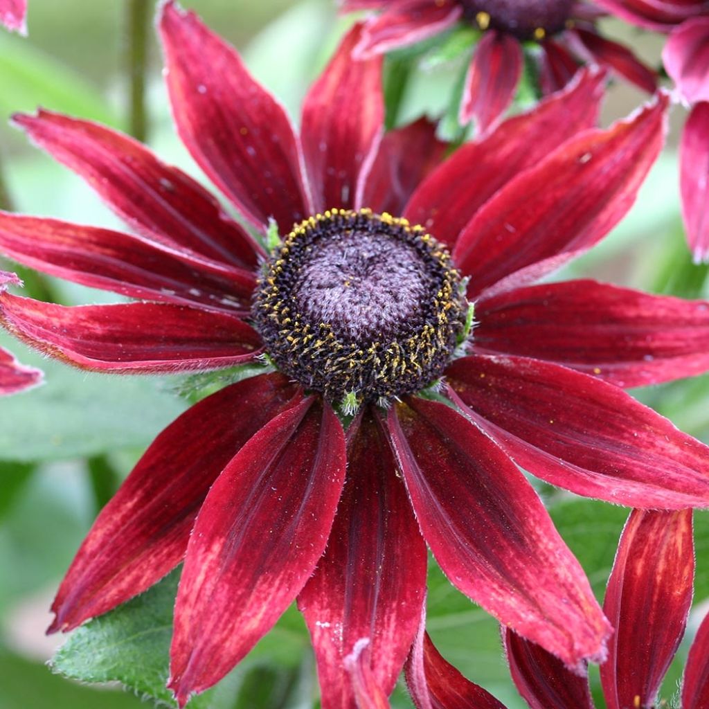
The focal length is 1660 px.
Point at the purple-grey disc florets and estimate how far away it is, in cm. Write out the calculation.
Location: (361, 307)
Edges: (257, 290), (463, 322)
Size in pixels = sqrt((463 - 257)**2 + (322 - 290)**2) = 208 px
Physical size ~ 2.0 cm
Distance from the camera = focal length * physical size / size in pixels = 1660 * 2.0 / 208 = 16.0 cm
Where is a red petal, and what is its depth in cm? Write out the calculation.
Location: (256, 541)
Edges: (179, 703), (324, 406)
Size in pixels = sqrt((324 - 179)**2 + (703 - 406)**2) = 331 px
Physical size ~ 2.9 cm
Distance from the camera = focal length * physical size / size in pixels = 1660 * 2.9 / 331 = 14.5 cm
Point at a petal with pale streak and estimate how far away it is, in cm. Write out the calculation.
Location: (494, 532)
Edges: (400, 404), (597, 659)
Size in pixels = sqrt((597 - 400)**2 + (659 - 404)**2) = 322 px
Physical size ~ 2.9 cm
Distance from the camera = focal length * physical size / size in pixels = 1660 * 2.9 / 322 = 15.0 cm
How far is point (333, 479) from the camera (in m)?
0.150
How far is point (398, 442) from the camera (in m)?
0.154
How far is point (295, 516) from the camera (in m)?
0.148
